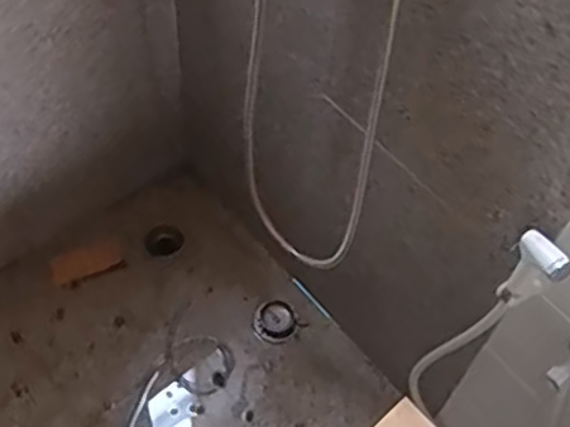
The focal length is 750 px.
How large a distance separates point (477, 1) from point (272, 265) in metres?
0.93

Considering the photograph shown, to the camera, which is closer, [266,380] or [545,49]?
[545,49]

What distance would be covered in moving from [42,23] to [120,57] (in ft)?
0.68

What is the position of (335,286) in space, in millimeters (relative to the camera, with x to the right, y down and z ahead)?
(103, 149, 1535)

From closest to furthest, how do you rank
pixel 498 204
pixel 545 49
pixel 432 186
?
pixel 545 49, pixel 498 204, pixel 432 186

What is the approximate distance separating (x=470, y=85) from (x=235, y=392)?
86.1cm

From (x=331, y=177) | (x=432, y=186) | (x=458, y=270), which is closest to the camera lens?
(x=432, y=186)

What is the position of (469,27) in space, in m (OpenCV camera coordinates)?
(0.197, -0.199, 0.805)

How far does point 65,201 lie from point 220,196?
0.34 meters

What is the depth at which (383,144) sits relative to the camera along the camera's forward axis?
1.05m

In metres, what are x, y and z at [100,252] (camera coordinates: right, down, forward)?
(-0.407, 0.085, 1.641)

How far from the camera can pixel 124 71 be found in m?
1.44

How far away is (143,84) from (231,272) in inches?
17.32

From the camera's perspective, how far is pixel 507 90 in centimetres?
81.4

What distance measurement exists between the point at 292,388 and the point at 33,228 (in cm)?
64.5

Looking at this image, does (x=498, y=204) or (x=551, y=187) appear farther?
(x=498, y=204)

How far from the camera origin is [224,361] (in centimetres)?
151.1

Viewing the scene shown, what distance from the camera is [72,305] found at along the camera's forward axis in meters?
1.58

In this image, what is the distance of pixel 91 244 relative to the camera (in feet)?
5.39

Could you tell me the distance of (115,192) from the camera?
1.67 meters

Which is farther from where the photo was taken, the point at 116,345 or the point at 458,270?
the point at 116,345

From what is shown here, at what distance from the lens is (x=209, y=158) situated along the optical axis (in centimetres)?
166.4

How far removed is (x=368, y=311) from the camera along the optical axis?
1.49 meters
